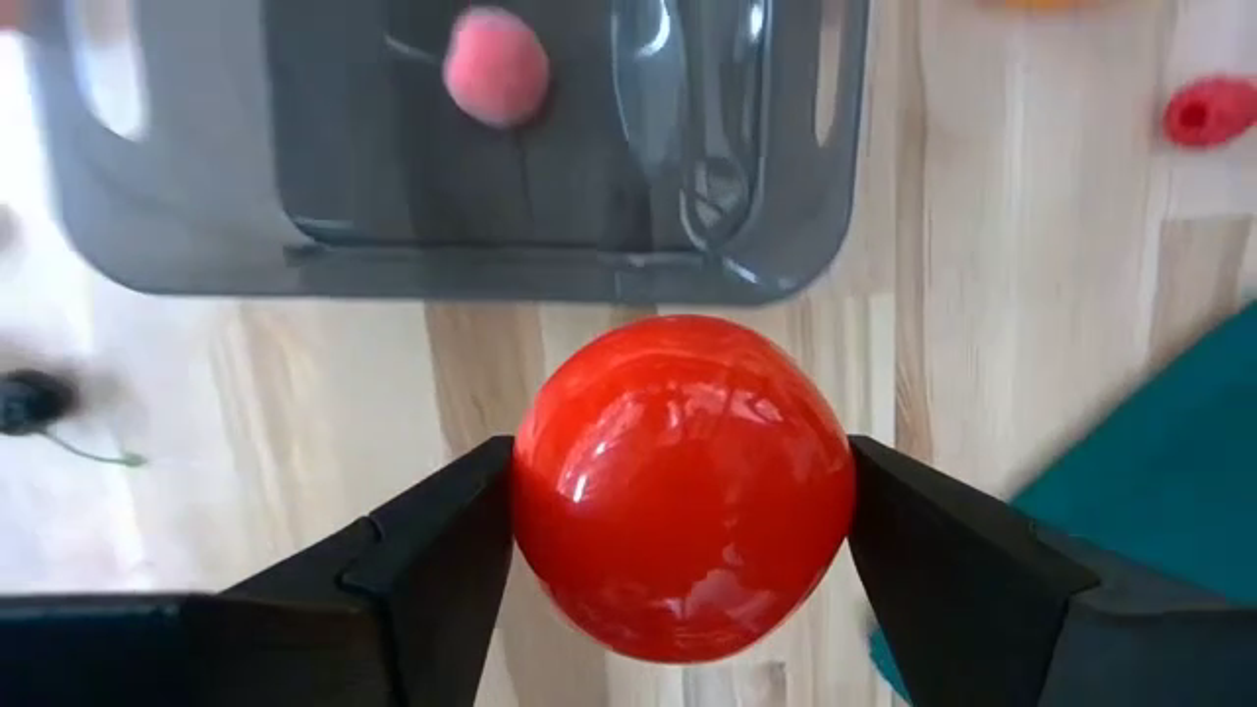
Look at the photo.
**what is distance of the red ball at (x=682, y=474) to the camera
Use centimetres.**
Looks like 8.8 centimetres.

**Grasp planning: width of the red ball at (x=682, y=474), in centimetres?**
5.1 centimetres or so.

